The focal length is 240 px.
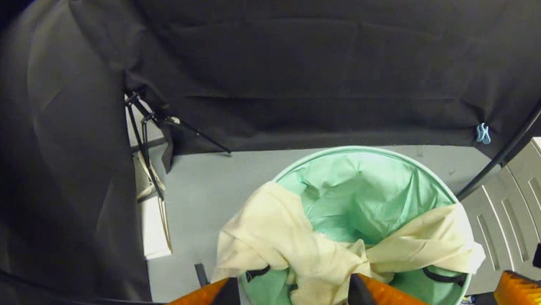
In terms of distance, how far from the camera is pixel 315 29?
0.56 meters

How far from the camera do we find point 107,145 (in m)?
0.59

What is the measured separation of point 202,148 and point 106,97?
498mm

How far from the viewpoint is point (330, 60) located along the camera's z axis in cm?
64.9

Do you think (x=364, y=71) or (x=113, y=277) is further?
(x=364, y=71)

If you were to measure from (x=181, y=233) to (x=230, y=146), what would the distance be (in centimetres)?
44.6

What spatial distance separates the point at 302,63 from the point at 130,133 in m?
0.64

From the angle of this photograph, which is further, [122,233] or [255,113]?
[255,113]

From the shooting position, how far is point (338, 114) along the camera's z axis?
0.84 m

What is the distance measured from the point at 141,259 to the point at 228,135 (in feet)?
2.10

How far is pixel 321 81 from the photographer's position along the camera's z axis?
0.72 meters

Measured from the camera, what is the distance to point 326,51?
622mm

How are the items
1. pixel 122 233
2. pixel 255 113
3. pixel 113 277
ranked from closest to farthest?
pixel 113 277 < pixel 122 233 < pixel 255 113

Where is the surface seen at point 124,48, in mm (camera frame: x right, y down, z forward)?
(-435, -363, 514)

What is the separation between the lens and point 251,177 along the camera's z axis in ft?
2.93

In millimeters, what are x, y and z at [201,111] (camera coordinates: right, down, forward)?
(-254, -175, 812)

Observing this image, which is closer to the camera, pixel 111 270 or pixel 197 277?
pixel 111 270

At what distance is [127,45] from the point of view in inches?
20.24

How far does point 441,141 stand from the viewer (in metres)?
0.92

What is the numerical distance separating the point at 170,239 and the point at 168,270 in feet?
0.41

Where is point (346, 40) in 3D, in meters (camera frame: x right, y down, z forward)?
(0.212, -0.384, 0.584)

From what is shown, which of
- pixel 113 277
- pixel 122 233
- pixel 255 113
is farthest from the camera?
pixel 255 113

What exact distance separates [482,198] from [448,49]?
0.55 metres
